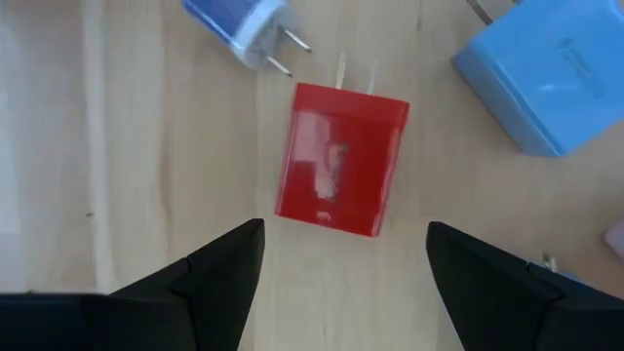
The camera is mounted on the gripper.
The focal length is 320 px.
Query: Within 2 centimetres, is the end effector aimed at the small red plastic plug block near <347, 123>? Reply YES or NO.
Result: NO
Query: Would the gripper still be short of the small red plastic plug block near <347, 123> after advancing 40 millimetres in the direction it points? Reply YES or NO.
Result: NO
